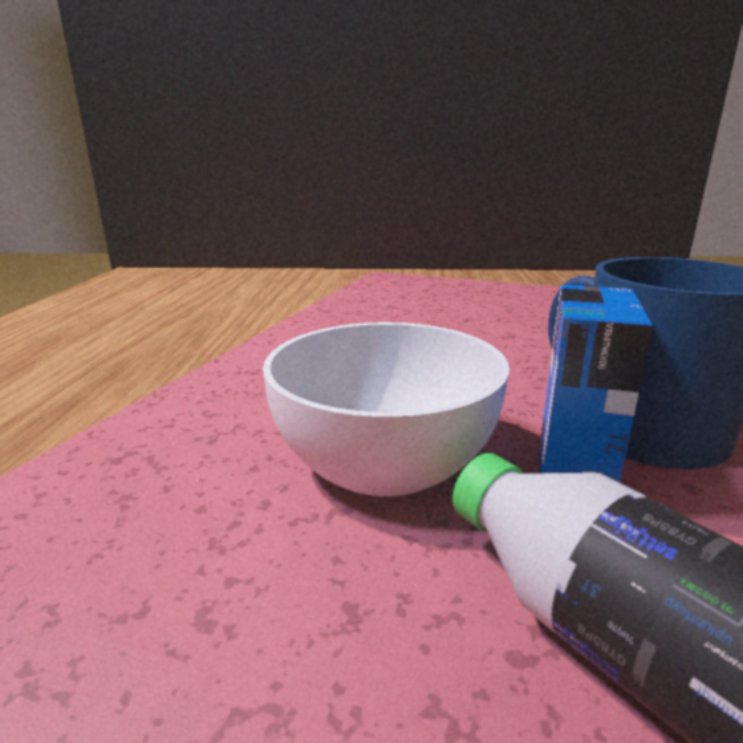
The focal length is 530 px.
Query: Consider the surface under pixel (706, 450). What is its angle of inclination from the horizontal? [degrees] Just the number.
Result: 89
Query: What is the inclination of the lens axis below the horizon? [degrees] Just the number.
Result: 23
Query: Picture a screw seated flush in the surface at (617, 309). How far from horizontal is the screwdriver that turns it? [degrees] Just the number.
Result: 90
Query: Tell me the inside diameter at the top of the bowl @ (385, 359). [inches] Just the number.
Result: 4.7
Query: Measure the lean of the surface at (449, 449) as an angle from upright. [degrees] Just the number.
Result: 12
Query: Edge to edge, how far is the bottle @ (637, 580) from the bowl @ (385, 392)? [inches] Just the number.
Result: 0.6
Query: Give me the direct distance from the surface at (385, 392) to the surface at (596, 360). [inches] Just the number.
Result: 5.7
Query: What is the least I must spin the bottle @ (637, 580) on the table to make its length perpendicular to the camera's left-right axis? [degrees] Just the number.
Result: 35
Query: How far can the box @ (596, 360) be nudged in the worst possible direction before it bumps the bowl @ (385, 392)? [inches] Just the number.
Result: 0.8
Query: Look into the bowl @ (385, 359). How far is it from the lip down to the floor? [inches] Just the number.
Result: 2.3
